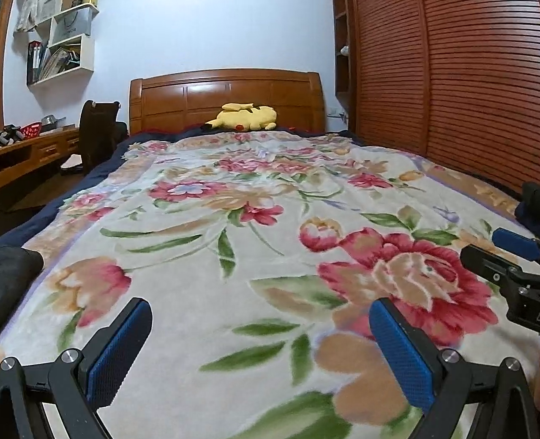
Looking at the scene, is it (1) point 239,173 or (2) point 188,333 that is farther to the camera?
(1) point 239,173

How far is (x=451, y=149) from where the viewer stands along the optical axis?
33.07 inches

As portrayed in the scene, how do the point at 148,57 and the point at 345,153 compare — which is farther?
the point at 148,57

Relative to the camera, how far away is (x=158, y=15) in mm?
1318

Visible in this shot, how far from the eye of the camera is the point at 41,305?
0.701 ft

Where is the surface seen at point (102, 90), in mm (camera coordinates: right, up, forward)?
(-1184, 946, 1422)

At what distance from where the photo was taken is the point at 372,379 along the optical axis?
0.17 meters

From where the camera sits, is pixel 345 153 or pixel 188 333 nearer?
pixel 188 333

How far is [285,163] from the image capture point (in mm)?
891

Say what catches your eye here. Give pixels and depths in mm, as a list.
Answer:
- floral blanket (249, 207): 518 mm

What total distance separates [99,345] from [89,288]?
26.0 centimetres

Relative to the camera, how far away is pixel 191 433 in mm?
125

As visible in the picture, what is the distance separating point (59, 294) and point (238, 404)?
26.1cm

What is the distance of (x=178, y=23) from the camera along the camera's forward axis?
138.7 cm

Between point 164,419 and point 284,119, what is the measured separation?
1.81 meters

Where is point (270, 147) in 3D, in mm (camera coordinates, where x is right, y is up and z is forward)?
(2, 335, 1192)

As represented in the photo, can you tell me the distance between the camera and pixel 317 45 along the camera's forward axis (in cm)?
166.1

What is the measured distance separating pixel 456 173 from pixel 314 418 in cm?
81.3
